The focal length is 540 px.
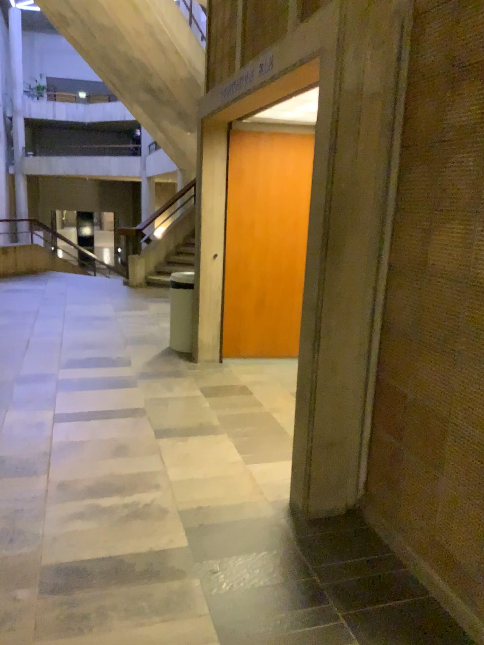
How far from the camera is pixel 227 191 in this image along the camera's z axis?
4562mm

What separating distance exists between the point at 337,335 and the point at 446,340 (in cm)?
49

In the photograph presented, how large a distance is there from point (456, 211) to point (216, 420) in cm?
214

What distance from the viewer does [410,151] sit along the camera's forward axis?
7.26 ft

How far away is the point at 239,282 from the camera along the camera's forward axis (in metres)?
4.75

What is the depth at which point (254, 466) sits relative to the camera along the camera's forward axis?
9.77 ft

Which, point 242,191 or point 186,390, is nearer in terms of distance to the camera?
point 186,390

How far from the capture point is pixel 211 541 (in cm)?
230

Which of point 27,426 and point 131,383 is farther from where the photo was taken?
point 131,383

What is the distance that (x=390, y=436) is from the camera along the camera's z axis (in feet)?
7.88

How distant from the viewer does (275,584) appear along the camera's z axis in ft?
6.77

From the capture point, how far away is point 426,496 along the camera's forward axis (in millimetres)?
2156

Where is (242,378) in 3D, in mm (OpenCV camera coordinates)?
(8, 511, 4391)

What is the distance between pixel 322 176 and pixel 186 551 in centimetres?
165

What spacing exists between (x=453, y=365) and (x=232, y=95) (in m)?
2.30

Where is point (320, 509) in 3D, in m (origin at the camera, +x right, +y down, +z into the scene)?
(0.37, 0.92, 2.54)

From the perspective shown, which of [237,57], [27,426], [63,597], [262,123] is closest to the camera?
[63,597]

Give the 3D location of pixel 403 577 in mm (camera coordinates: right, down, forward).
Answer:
(652, 1051, 2160)

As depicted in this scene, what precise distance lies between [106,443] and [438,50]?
8.43 feet

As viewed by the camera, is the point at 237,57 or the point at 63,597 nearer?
the point at 63,597

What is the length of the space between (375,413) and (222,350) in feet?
7.99

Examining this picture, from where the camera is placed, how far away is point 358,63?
213 centimetres

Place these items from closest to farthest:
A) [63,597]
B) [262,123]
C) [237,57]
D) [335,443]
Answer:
[63,597]
[335,443]
[237,57]
[262,123]
